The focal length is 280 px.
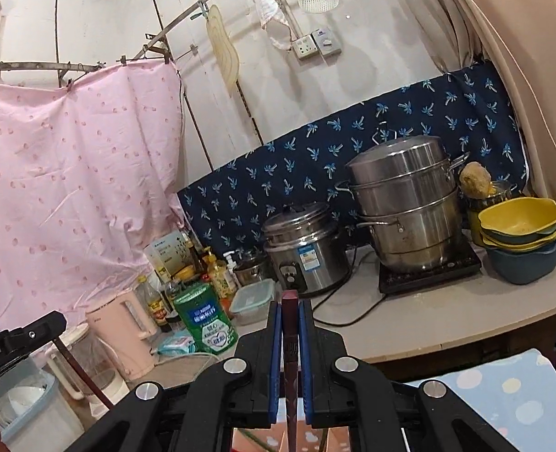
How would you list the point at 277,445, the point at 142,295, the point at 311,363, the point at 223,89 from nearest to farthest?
the point at 311,363
the point at 277,445
the point at 142,295
the point at 223,89

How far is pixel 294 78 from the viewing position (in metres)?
1.072

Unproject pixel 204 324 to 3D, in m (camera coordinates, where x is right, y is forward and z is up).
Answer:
(-0.201, 0.721, -0.264)

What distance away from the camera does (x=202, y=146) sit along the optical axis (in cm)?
130.3

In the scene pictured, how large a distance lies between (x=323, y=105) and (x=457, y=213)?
0.692 m

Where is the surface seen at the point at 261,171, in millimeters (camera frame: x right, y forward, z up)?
(-68, 1118, 218)

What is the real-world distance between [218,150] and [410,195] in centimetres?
93.6

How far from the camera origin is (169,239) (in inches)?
48.47

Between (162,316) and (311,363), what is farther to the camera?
(162,316)

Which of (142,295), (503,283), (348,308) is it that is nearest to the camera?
(503,283)

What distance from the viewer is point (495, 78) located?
0.668 metres

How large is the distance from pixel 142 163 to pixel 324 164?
2.439ft

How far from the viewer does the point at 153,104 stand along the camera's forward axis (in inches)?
44.53

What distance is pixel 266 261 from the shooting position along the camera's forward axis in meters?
1.115

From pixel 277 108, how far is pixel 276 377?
1192 mm

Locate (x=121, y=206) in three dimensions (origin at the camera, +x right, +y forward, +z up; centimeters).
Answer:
(-63.1, 102.3, 8.6)

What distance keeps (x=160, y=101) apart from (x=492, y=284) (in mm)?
1427

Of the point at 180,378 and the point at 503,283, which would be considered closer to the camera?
the point at 503,283

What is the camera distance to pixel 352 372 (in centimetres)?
7.2

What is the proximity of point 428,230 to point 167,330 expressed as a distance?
3.187ft

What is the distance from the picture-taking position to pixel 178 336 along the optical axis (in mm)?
853

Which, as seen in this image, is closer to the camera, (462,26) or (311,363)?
(311,363)

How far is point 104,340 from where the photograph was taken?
63.7cm
